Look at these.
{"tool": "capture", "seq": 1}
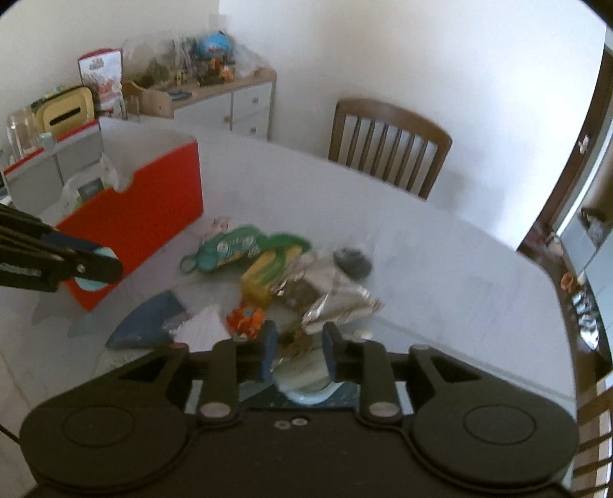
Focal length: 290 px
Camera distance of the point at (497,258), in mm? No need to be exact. approximately 390 mm
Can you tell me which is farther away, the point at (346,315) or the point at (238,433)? the point at (346,315)
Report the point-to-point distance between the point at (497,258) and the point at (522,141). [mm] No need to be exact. approximately 783 mm
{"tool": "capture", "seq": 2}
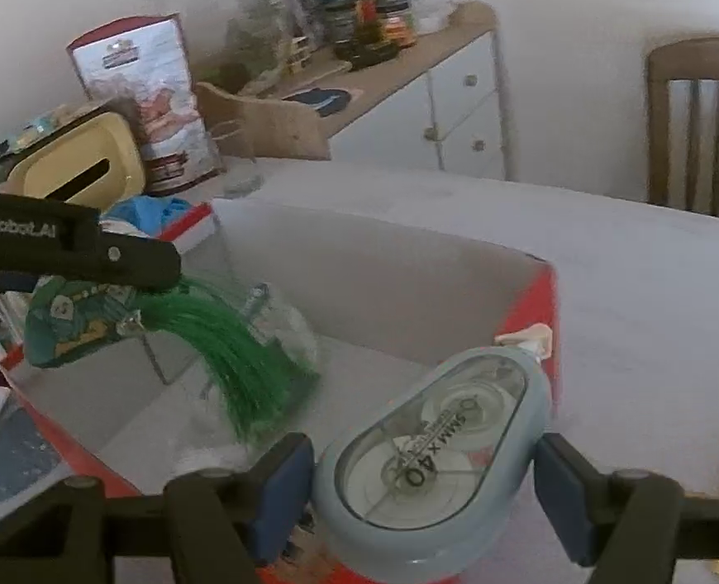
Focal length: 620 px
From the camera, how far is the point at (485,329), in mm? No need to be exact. approximately 359 mm
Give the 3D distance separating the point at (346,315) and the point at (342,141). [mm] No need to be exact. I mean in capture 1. approximately 942 mm
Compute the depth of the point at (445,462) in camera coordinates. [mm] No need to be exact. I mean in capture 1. approximately 37 mm
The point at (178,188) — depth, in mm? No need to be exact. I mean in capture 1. approximately 300 mm
